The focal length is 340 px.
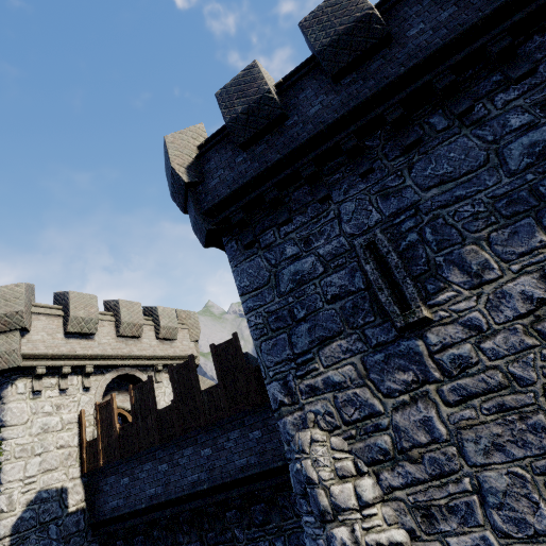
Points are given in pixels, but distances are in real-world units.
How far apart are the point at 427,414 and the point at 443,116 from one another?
539 cm

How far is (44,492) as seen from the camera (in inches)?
461

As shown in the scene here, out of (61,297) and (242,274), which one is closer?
(242,274)

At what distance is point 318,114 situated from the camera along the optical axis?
7332mm

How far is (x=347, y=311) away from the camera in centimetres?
666

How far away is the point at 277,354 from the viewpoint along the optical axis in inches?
283

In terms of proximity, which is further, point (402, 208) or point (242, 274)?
point (242, 274)

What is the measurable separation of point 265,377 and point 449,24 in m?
7.83

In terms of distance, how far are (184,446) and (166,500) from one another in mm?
1638

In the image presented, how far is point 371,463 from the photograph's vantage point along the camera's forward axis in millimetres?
5976

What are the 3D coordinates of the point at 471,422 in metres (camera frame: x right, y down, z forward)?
(2.96, 2.21, 5.43)

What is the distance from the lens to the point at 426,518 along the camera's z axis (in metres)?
5.48

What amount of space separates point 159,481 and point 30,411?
5467 millimetres

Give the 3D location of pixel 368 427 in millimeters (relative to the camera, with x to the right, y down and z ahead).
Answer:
(1605, 2604, 6104)

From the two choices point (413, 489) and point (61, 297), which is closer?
point (413, 489)

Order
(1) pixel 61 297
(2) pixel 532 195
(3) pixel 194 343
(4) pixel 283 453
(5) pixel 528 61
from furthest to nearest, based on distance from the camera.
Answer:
1. (3) pixel 194 343
2. (1) pixel 61 297
3. (4) pixel 283 453
4. (5) pixel 528 61
5. (2) pixel 532 195

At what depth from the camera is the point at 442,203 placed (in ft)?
20.4

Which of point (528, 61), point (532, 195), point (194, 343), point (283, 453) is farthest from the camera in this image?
point (194, 343)

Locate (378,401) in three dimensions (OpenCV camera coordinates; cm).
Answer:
(179, 216, 610)

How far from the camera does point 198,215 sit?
8.36 metres

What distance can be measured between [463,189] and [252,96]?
4983 millimetres

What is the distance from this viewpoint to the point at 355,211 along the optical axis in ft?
22.9

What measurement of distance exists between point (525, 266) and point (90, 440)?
14.7m
